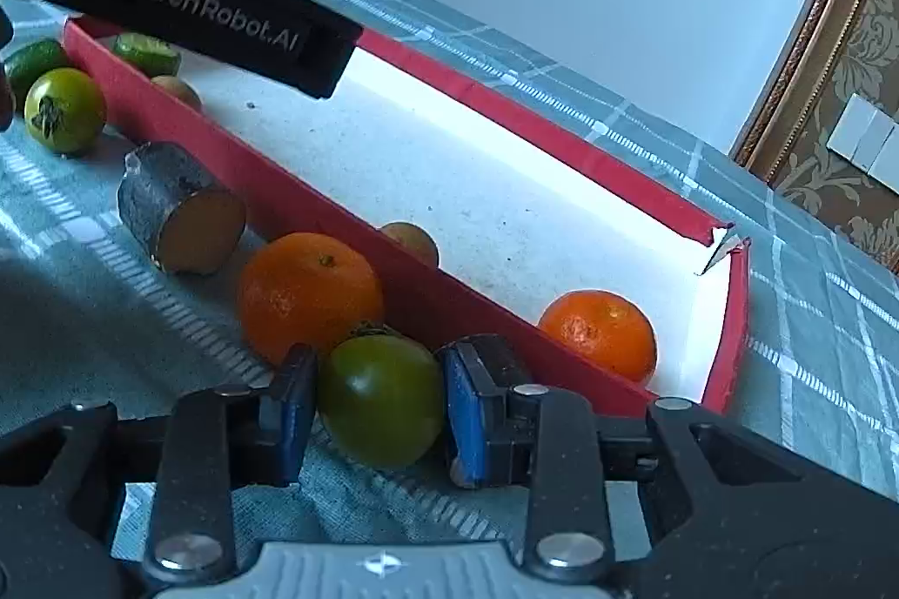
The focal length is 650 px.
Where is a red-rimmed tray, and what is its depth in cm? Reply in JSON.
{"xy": [301, 199], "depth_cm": 21.7}
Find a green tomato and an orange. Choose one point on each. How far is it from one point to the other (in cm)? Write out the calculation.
Green tomato: at (381, 413), depth ~ 12.6 cm
Orange: at (307, 291), depth ~ 18.0 cm
Gap across the image ~ 2.7 cm
Depth gap = 18.0 - 12.6 = 5.4 cm
Total distance = sqrt(gap across the image**2 + depth gap**2) = sqrt(2.7**2 + 5.4**2) = 6.0 cm
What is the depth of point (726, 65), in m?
0.819
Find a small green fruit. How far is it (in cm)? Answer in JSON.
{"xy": [33, 62], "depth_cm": 24.5}
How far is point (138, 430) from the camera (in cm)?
8.8
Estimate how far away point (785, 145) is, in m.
0.773
